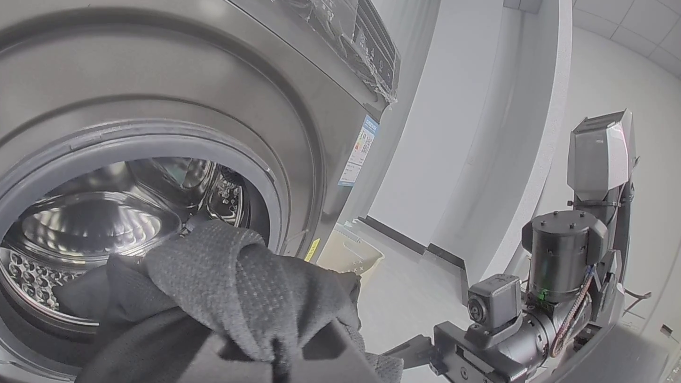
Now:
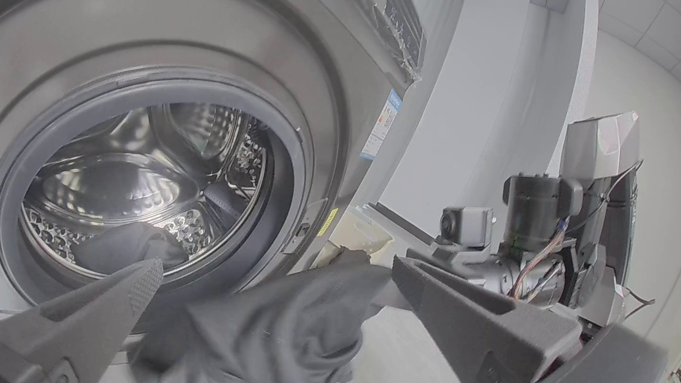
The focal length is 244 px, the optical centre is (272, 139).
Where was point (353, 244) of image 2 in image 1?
[342, 265]
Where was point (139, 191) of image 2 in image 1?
[121, 227]
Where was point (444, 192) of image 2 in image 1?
[432, 202]
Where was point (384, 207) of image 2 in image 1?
[374, 220]
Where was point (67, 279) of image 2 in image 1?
[49, 326]
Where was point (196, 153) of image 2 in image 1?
[175, 186]
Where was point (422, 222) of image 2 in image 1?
[413, 233]
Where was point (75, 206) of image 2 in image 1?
[56, 244]
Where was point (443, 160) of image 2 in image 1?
[429, 169]
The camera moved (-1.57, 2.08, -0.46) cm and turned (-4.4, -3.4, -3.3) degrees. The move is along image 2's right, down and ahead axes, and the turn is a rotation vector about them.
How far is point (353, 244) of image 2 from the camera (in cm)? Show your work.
Match in image 1: (342, 265)
Lens distortion: too large to triangulate
Estimated depth ≈ 91.2 cm
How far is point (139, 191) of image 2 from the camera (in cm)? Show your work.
Match in image 1: (121, 227)
Lens distortion: too large to triangulate
Estimated depth ≈ 49.5 cm
